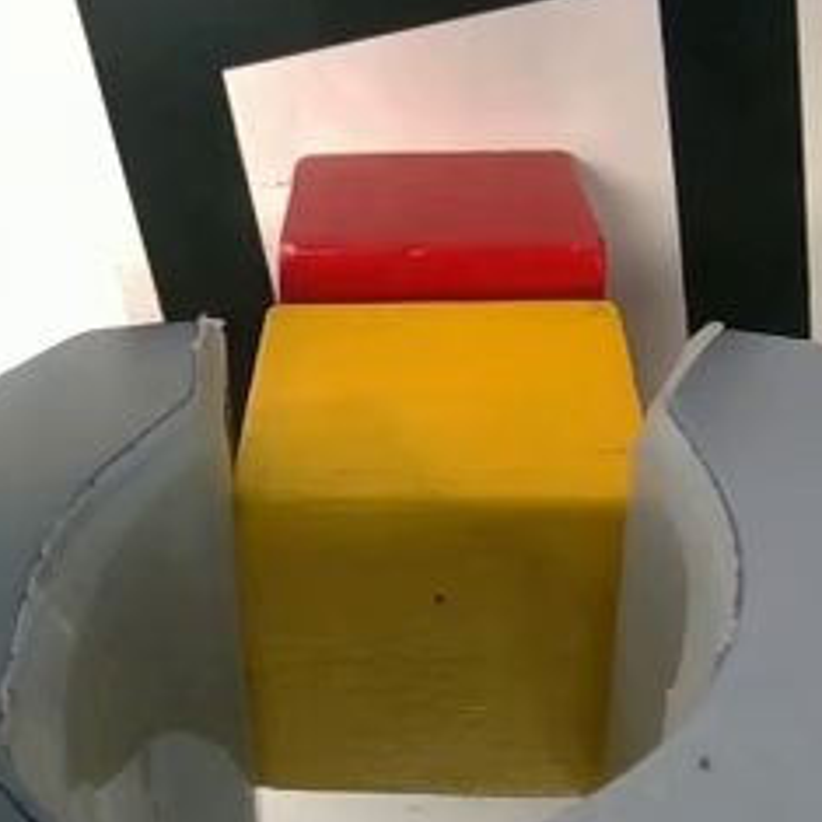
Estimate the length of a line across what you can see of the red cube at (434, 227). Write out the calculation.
Real size ~ 3.9 cm
Endpoints: (285, 227), (603, 227)
Apparent size = 603 - 285 = 318 px
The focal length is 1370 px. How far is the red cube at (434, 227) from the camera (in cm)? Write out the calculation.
Depth = focal length * real size / apparent size = 1370 * 3.9 / 318 = 16.8 cm
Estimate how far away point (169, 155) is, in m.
0.205
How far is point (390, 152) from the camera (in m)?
0.201
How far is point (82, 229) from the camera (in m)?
0.211
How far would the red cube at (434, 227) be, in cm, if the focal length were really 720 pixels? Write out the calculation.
Depth = focal length * real size / apparent size = 720 * 3.9 / 318 = 8.8 cm
